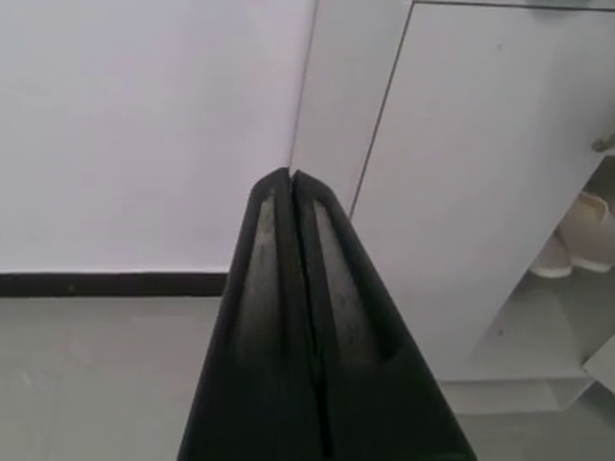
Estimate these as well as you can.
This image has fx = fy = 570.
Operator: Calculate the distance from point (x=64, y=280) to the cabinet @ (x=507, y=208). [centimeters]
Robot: 64.0 cm
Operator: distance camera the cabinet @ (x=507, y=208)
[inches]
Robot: 20.6 in
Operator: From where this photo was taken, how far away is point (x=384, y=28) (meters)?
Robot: 0.386 m
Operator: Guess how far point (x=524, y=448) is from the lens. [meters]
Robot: 0.872 m
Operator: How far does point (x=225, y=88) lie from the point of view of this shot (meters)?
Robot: 0.646 m
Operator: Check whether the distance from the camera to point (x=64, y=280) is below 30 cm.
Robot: no
